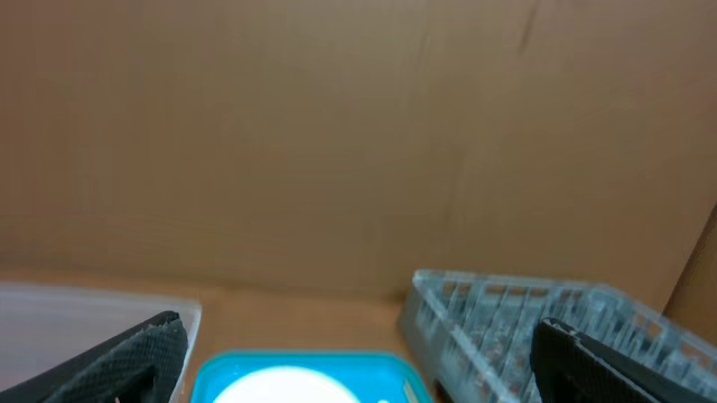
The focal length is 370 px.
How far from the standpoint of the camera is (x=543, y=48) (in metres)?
0.656

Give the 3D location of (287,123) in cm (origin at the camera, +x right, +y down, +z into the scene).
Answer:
(-12.3, -13.4, 61.7)

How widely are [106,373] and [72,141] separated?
659 mm

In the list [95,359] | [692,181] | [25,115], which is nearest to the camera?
[95,359]

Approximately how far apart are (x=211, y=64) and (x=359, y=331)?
1.675 feet

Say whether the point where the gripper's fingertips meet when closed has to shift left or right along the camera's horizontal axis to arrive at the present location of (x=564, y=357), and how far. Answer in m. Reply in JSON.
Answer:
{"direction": "right", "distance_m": 0.047}

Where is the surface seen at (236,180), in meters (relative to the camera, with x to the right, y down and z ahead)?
(-0.214, -0.038, 0.630)

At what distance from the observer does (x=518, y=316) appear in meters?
0.729

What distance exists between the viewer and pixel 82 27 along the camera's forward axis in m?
0.528

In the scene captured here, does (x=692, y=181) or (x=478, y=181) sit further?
(x=692, y=181)

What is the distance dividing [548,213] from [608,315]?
0.854 ft

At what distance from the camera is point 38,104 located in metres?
0.546

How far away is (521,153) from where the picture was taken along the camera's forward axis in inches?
28.07

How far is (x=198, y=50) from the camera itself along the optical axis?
0.563m

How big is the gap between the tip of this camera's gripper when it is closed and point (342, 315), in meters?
0.616

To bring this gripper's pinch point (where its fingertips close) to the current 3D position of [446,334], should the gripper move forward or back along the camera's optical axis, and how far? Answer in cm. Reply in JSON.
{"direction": "forward", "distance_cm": 44.0}

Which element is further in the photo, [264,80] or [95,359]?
[264,80]

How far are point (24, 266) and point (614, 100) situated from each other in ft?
3.677

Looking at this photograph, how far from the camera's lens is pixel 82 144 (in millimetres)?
571

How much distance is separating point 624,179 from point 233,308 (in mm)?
839

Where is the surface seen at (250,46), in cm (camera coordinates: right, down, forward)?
(-17.4, -24.8, 57.3)

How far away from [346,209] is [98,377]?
0.617m

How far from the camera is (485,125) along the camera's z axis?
681 millimetres

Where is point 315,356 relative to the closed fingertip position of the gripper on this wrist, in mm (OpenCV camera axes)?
(-67, 199, 452)

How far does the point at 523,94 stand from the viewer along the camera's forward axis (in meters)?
0.676

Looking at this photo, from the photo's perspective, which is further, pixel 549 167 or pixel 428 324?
pixel 549 167

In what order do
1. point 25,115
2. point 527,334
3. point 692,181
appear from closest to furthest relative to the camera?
point 25,115 < point 527,334 < point 692,181
